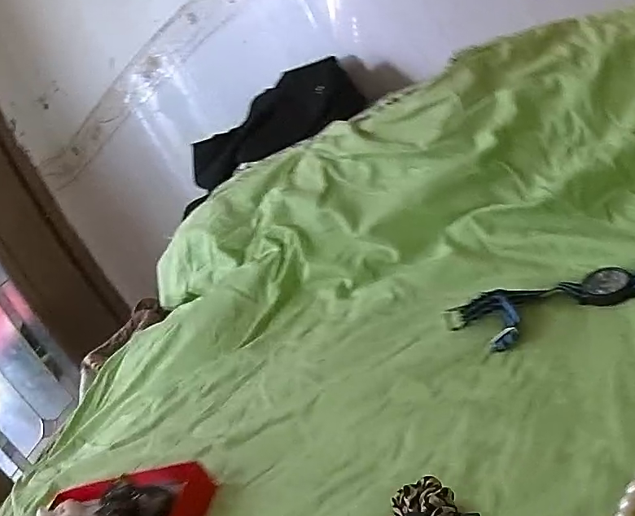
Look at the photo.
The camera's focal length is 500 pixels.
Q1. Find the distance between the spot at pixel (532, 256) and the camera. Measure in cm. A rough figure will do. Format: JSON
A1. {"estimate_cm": 41}

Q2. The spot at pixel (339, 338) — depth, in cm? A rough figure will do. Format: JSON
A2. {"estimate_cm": 48}

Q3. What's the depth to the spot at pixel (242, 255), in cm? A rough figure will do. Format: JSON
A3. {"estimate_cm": 73}

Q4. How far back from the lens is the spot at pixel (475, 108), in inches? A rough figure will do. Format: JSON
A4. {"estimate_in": 19}

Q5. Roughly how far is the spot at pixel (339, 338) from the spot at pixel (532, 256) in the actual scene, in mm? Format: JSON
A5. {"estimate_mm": 197}

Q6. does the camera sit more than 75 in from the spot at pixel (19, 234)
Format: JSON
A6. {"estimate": false}

